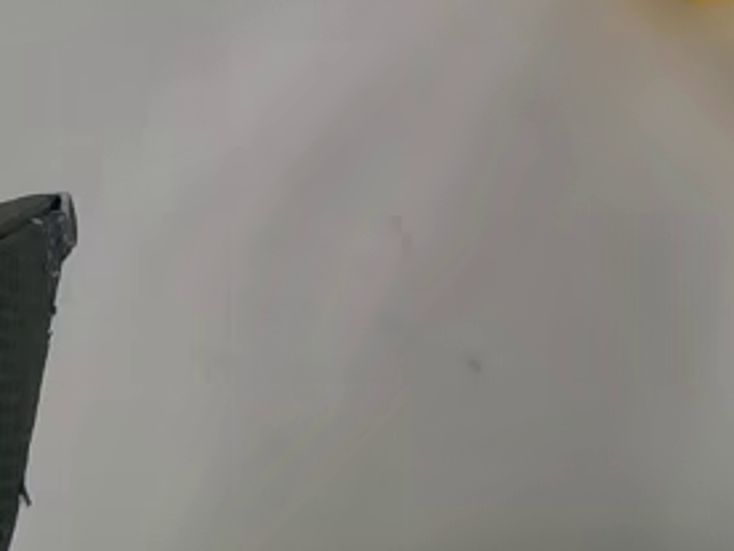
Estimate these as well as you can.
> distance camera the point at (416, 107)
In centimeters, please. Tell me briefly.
In this image, the depth of the point at (416, 107) is roughly 26.5 cm.
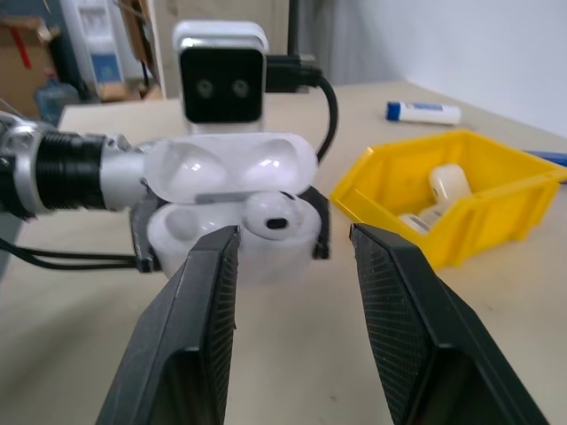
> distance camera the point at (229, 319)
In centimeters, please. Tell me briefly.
In this image, the depth of the point at (229, 319) is roughly 7.4 cm.
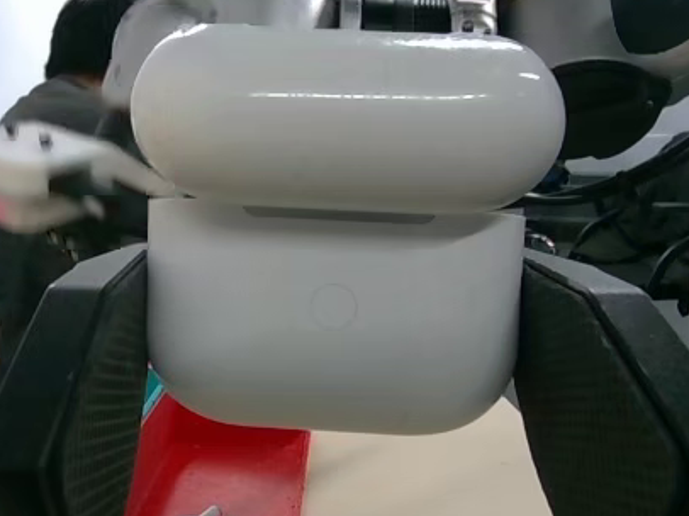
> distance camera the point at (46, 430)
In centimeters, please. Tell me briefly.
In this image, the depth of the point at (46, 430) is roughly 5.9 cm.
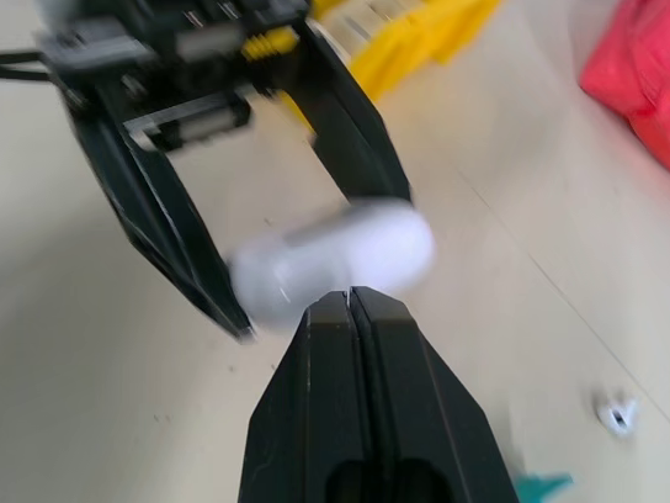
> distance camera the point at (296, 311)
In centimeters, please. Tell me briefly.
In this image, the depth of the point at (296, 311) is roughly 11.4 cm.
